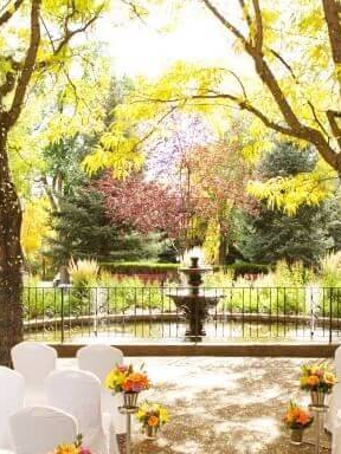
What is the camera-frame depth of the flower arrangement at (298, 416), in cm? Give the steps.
Edges: (285, 411), (311, 424)
Actual size across the line of sight: about 28.4 cm
Apparent size = sqrt((311 - 285)^2 + (424 - 411)^2) = 29 px
Focal length: about 680 px
Distance = focal length * actual size / apparent size = 680 * 28.4 / 29 = 665.9 cm
